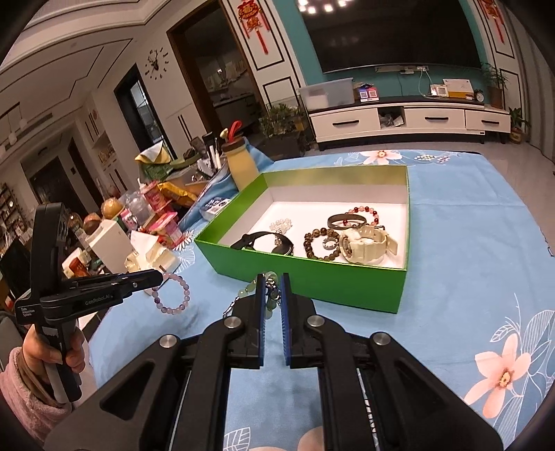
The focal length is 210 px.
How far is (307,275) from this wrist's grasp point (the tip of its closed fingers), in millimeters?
90

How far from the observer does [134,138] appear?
3.014 m

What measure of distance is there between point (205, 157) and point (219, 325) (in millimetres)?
669

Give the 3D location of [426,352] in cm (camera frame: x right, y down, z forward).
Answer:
(14.5, 12.1, 13.8)

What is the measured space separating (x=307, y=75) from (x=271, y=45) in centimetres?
49.6

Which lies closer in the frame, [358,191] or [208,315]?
[208,315]

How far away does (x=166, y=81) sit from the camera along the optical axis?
2142 millimetres

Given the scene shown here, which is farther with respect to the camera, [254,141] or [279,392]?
[254,141]

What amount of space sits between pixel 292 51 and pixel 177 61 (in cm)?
153.1

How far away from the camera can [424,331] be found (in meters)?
0.156

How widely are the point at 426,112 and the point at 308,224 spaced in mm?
1753

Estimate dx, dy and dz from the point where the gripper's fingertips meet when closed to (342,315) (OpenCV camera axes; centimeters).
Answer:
(7.4, 6.2, 8.2)

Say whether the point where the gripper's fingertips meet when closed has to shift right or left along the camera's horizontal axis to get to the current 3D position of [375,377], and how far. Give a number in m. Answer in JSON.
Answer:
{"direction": "right", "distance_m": 0.032}

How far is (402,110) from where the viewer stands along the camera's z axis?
1366mm

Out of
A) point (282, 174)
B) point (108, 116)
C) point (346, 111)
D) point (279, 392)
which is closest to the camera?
point (279, 392)

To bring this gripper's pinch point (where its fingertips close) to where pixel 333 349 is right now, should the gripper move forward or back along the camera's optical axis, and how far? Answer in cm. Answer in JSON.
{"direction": "back", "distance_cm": 6.7}

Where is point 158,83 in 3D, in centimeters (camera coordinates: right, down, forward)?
(-164.9, -202.0, 219.3)

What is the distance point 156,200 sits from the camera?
0.522 meters

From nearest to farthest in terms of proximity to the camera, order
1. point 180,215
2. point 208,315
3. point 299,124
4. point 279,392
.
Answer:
point 279,392 < point 208,315 < point 180,215 < point 299,124

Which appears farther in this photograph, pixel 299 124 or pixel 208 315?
pixel 299 124

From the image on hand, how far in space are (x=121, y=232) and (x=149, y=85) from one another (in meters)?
3.132

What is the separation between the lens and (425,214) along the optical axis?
278 millimetres

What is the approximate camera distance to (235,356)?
0.065 metres

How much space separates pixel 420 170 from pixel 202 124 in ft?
9.003

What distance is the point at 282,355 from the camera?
7.66 inches

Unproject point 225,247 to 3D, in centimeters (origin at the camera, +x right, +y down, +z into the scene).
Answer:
(-6.0, 2.7, 25.7)

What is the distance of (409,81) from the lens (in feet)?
4.406
